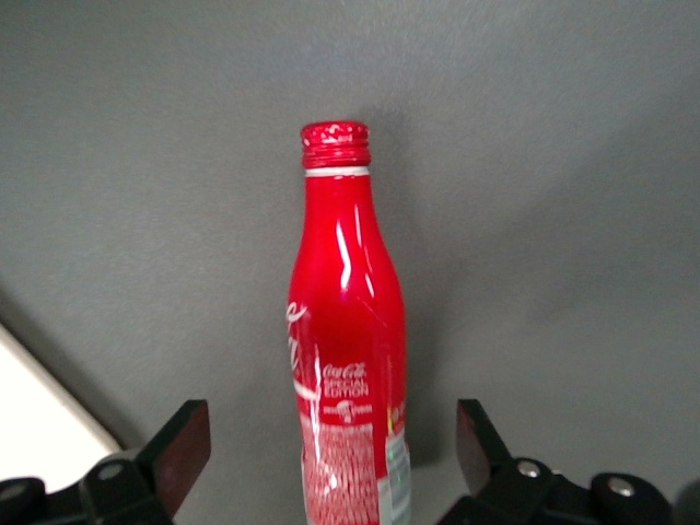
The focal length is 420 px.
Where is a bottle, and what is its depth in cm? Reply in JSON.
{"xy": [348, 328], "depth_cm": 15.2}
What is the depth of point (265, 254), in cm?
19.8
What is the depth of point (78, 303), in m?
0.20
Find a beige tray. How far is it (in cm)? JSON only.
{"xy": [32, 405], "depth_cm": 21.1}
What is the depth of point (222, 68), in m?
0.18
